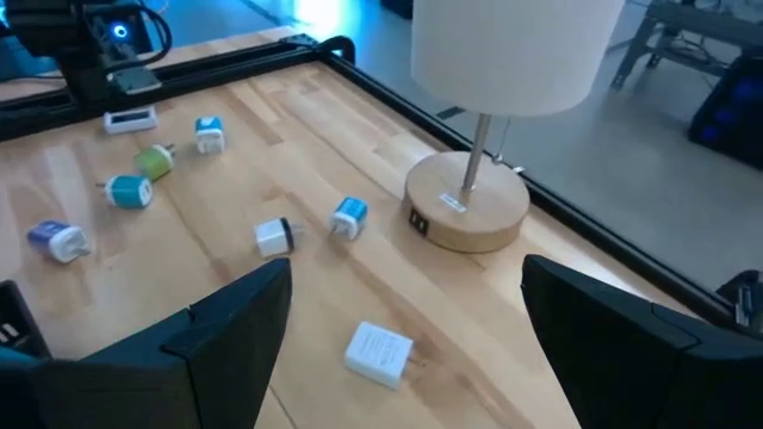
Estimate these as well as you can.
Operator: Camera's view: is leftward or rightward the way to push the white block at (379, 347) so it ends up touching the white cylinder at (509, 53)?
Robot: rightward
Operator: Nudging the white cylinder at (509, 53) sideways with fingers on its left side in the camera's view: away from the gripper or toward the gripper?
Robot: away from the gripper
